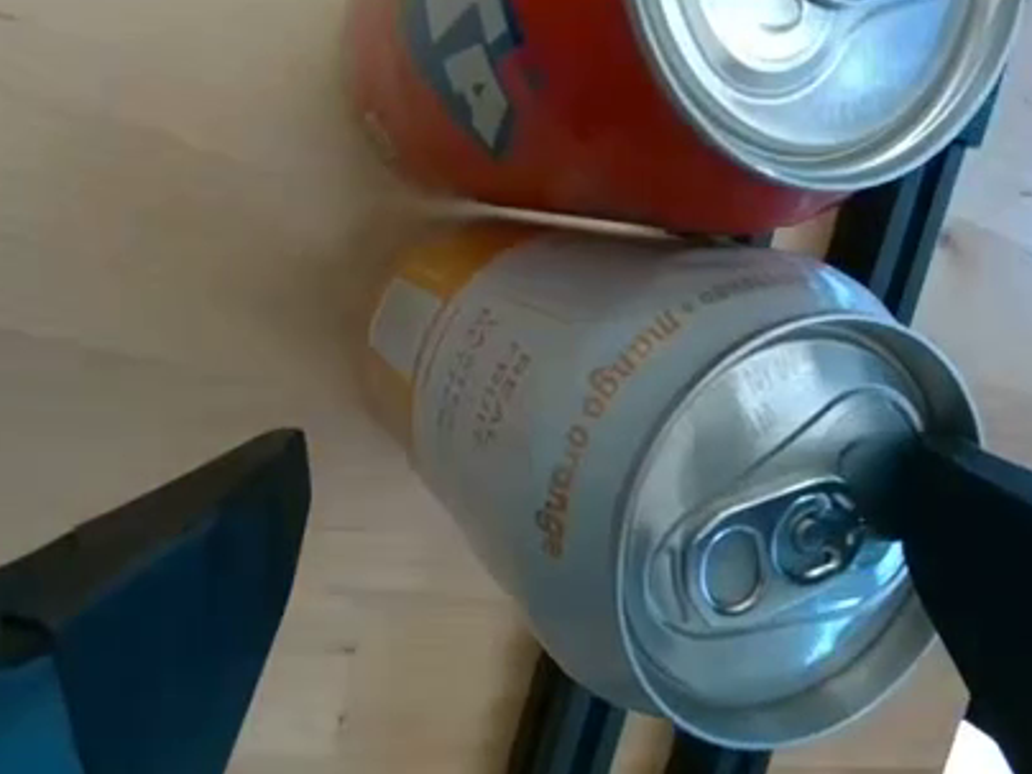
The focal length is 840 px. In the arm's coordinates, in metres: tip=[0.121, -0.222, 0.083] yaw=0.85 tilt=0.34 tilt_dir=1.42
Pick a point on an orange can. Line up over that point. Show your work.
Orange can: pixel (734, 37)
Spot straight below the gripper: (612, 486)
Error right in the image ≈ 0.006 m
Error up in the image ≈ 0.054 m
Image right, in the arm's axes = (cos(yaw), sin(yaw)) = (cos(0.85), sin(0.85)) = (0.660, 0.751)
Image up, in the arm's axes = (-sin(yaw), cos(yaw)) = (-0.751, 0.660)
Move = error right * image right + error up * image up = 0.006 * (0.660, 0.751) + 0.054 * (-0.751, 0.660) = (-0.037, 0.040) m
New position = tip + move = (0.121, -0.222) + (-0.037, 0.040) = (0.084, -0.182) m
Distance to move = sqrt((-0.037)^2 + 0.040^2) = 0.054 m
Lined up to begin with (within 0.02 m)? 0.054 >= 0.02, so no
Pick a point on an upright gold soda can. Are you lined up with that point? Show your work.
Upright gold soda can: pixel (545, 402)
Spot straight below the gripper: (612, 486)
Error right in the image ≈ -0.009 m
Error up in the image ≈ 0.012 m
Image right, in the arm's axes = (cos(yaw), sin(yaw)) = (cos(0.85), sin(0.85)) = (0.660, 0.751)
Image up, in the arm's axes = (-sin(yaw), cos(yaw)) = (-0.751, 0.660)
Move = error right * image right + error up * image up = -0.009 * (0.660, 0.751) + 0.012 * (-0.751, 0.660) = (-0.015, 0.001) m
New position = tip + move = (0.121, -0.222) + (-0.015, 0.001) = (0.106, -0.221) m
Distance to move = sqrt((-0.015)^2 + 0.001^2) = 0.015 m
Lined up (within 0.02 m)? 0.015 < 0.02, so yes
